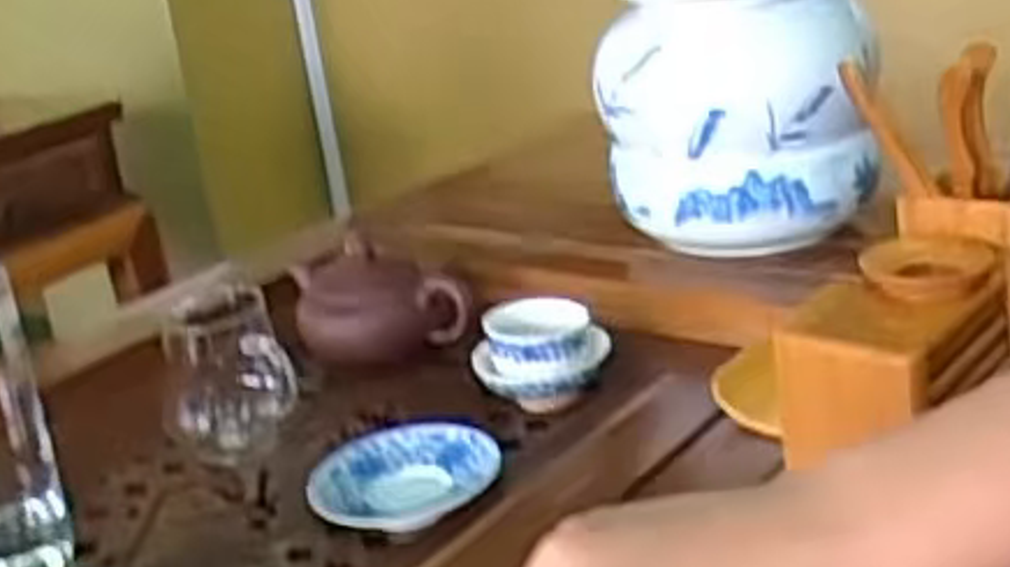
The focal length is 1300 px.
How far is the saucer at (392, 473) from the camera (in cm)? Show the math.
Endpoints: (310, 511), (501, 448)
Physical span ≈ 11.2 cm
Span in the image = sqrt((501 - 310)^2 + (511 - 448)^2) = 201 px
Depth = focal length * physical span / span in the image = 1300 * 11.2 / 201 = 72.4 cm
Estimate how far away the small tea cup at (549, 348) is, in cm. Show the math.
Endpoints: (470, 356), (611, 356)
Physical span ≈ 8.8 cm
Span in the image = 611 - 470 = 141 px
Depth = focal length * physical span / span in the image = 1300 * 8.8 / 141 = 81.1 cm
